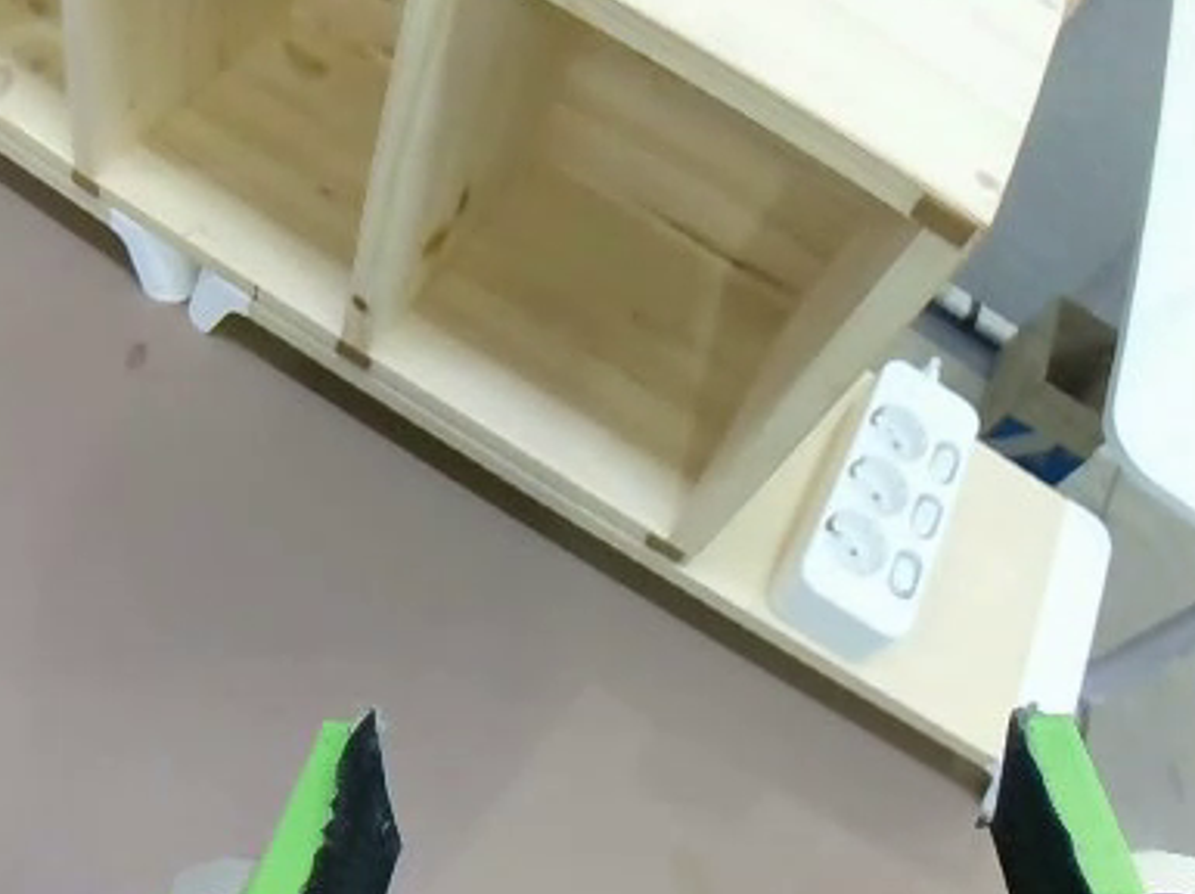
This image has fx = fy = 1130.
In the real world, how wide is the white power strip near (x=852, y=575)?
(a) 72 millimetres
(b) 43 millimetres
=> (a)
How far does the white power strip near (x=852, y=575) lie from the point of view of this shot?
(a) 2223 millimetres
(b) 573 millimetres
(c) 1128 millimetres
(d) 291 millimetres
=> (b)
